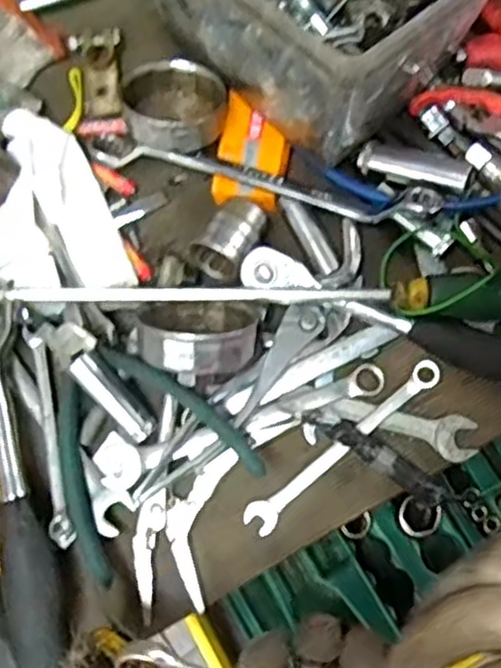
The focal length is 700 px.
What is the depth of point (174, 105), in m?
0.449
